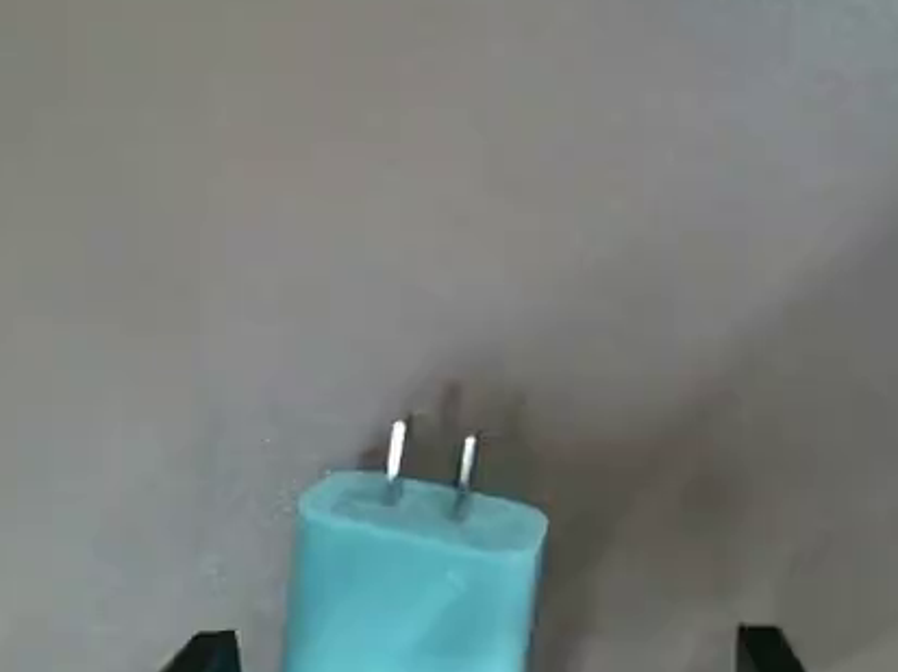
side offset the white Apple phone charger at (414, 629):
Left 1.2 cm.
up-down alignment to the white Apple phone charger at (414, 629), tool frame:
Up 0.9 cm.
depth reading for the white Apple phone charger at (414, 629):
13.7 cm.
